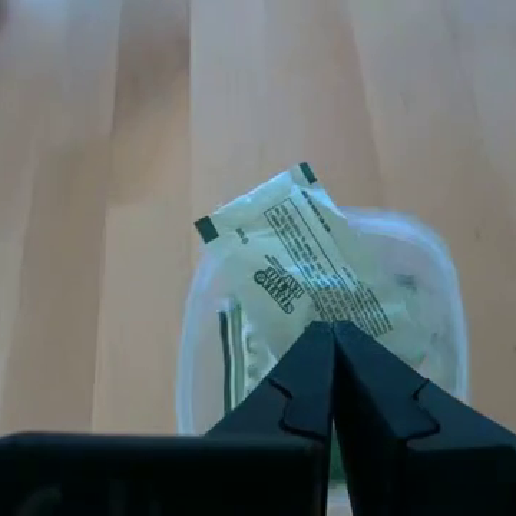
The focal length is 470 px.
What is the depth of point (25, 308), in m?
0.23
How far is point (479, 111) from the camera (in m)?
0.22
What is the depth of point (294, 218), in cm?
12.2
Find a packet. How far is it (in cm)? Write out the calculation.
Position in the image: (304, 277)
Endpoints: (248, 318), (370, 258)
Size in the image = √((370 - 248)² + (318 - 258)²) = 136 px
Actual size ≈ 3.5 cm
Depth = focal length × actual size / size in the image = 470 × 3.5 / 136 = 12.1 cm
